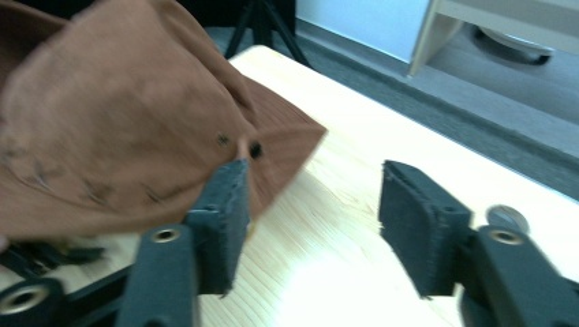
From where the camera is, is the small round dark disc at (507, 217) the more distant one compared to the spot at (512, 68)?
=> no
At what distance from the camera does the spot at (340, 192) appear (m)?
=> 0.414 m
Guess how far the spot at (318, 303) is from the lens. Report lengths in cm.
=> 33.1 cm
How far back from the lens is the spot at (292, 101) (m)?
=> 0.533 m
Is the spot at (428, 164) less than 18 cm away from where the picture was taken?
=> no
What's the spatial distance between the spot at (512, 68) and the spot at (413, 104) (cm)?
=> 62.1 cm
